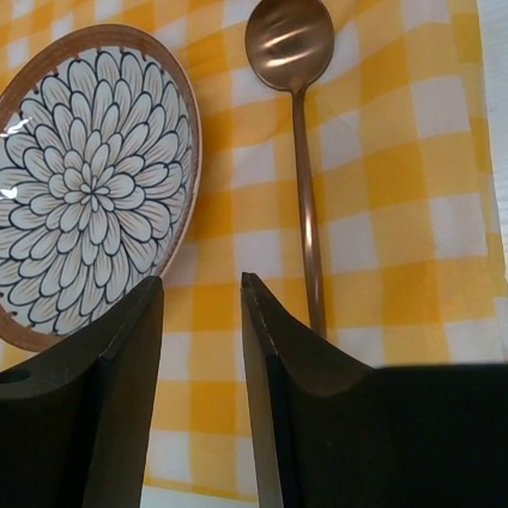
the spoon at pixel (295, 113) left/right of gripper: Right.
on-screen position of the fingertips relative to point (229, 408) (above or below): Above.
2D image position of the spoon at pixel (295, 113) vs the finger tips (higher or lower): Higher.
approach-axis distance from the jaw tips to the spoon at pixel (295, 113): 12.2 centimeters.
